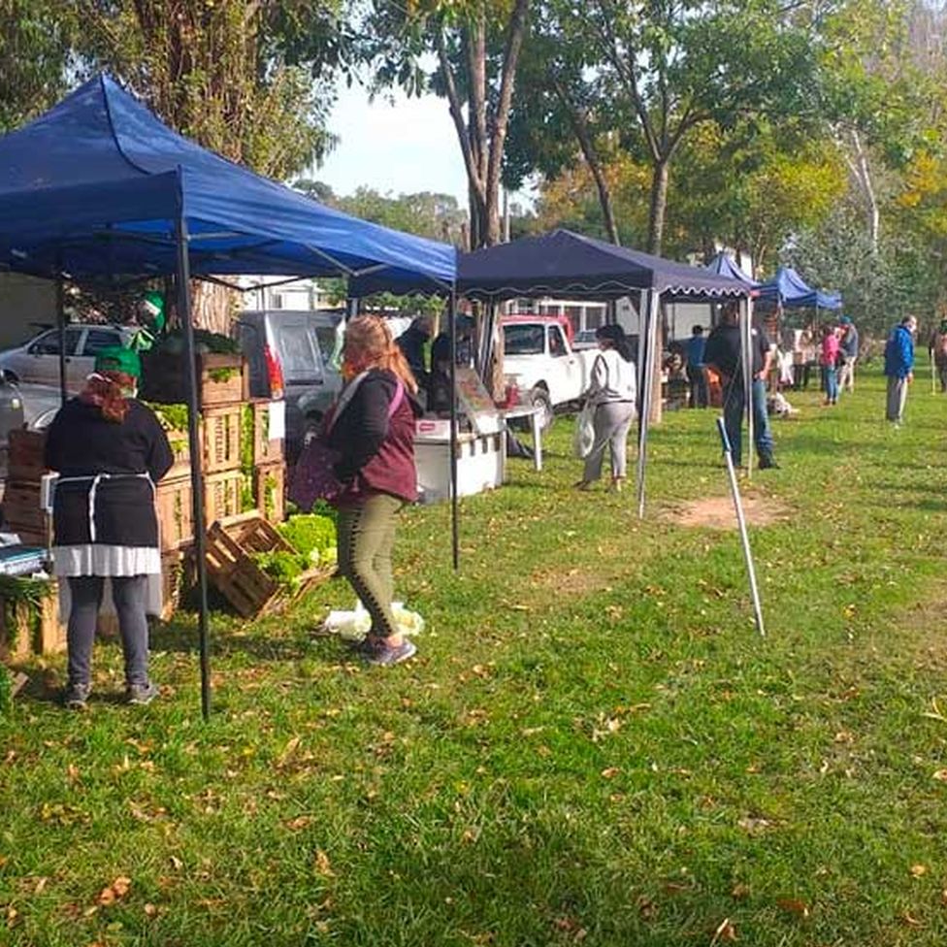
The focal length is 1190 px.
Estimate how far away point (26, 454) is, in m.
6.992
